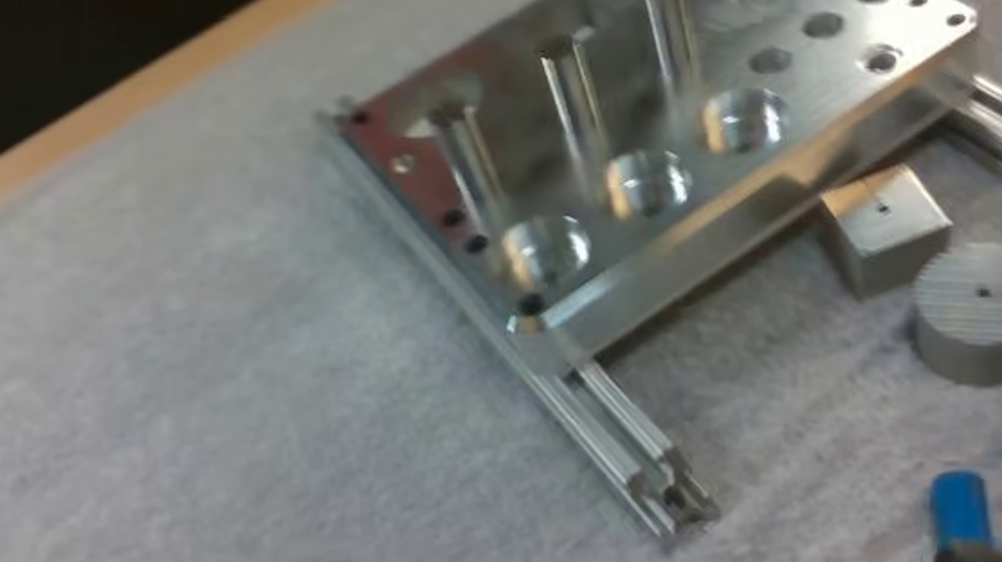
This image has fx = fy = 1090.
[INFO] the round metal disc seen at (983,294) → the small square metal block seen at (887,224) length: 2.0in
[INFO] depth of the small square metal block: 17.9in
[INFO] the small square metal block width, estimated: 1.9in
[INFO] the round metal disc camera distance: 16.7in
